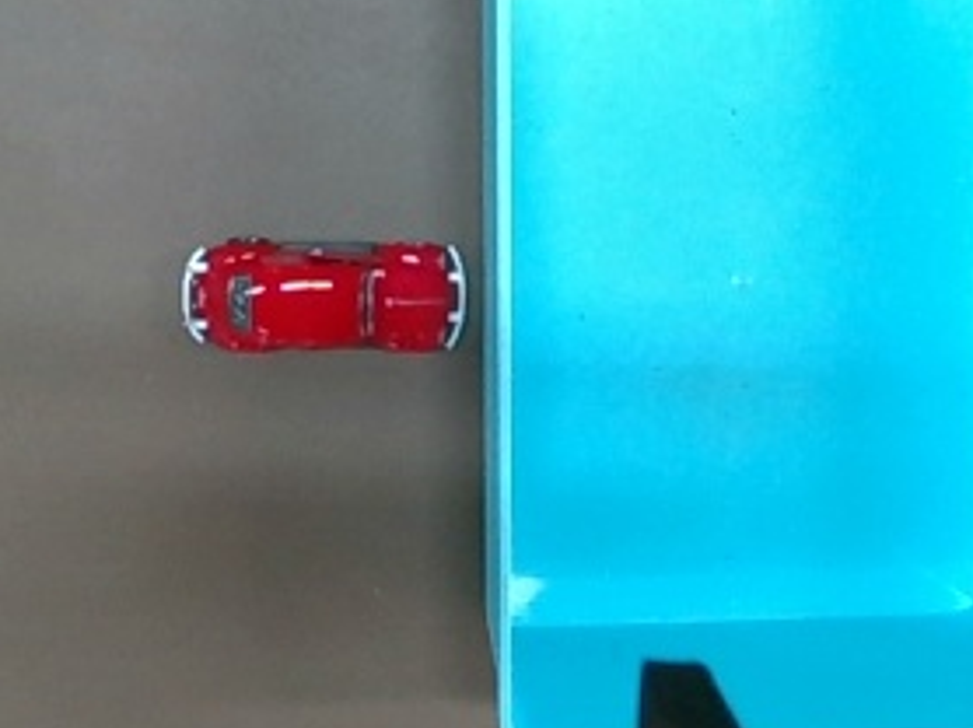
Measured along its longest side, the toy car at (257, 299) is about 5 inches.
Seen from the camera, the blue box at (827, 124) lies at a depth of 23 inches.
